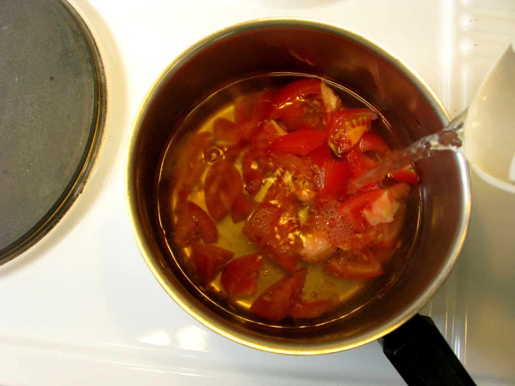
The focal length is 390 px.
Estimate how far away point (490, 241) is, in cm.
19.7
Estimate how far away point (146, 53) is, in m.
0.21
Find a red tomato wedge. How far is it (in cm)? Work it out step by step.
Pixel: (275, 233)
Opposite edges: (257, 205), (296, 266)
Size in pixels = √((296 - 257)² + (266 - 205)²) = 72 px
Actual size ≈ 4.0 cm
Distance from the camera = focal length · actual size / size in pixels = 390 · 4.0 / 72 = 21.7 cm
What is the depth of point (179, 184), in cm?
22.6
